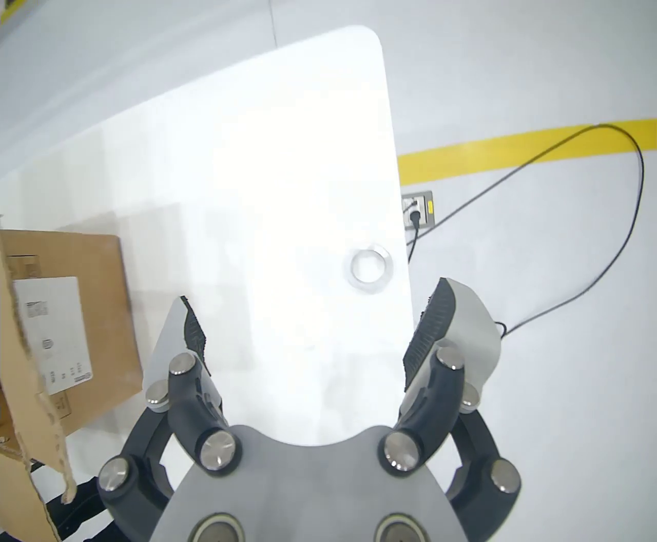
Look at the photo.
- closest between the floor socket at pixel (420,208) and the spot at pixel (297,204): The spot at pixel (297,204).
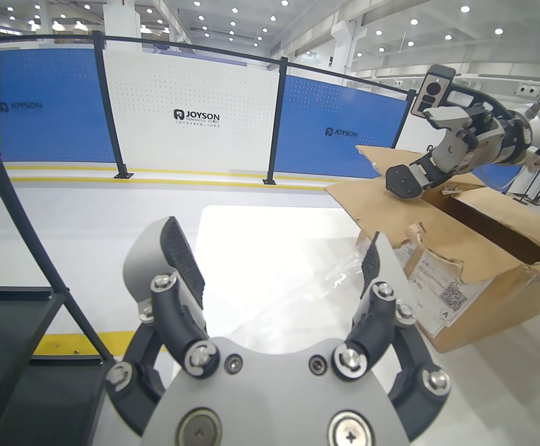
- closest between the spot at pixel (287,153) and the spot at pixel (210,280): The spot at pixel (210,280).
